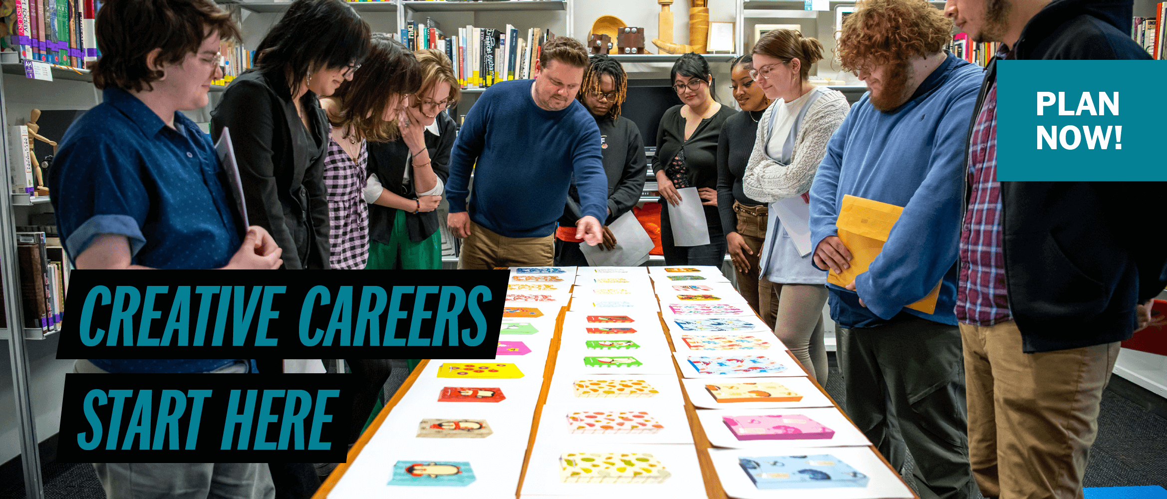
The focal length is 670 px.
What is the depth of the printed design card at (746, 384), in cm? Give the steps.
Endpoints: (687, 394), (822, 391)
Physical size ~ 22.2 cm
Size in the image = sqrt((822 - 687)**2 + (394 - 391)**2) = 135 px
Depth = focal length * physical size / size in the image = 670 * 22.2 / 135 = 110.2 cm
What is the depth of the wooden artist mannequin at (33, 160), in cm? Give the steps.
Endpoints: (39, 109), (46, 191)
Physical size ~ 25.1 cm
Size in the image = sqrt((46 - 39)**2 + (191 - 109)**2) = 82 px
Depth = focal length * physical size / size in the image = 670 * 25.1 / 82 = 205.1 cm
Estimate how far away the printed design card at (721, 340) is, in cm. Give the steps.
Endpoints: (674, 344), (778, 340)
Physical size ~ 21.9 cm
Size in the image = sqrt((778 - 674)**2 + (344 - 340)**2) = 104 px
Depth = focal length * physical size / size in the image = 670 * 21.9 / 104 = 141.1 cm
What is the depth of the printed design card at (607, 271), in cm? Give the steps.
Endpoints: (577, 270), (646, 270)
Physical size ~ 23.2 cm
Size in the image = 646 - 577 = 69 px
Depth = focal length * physical size / size in the image = 670 * 23.2 / 69 = 225.3 cm
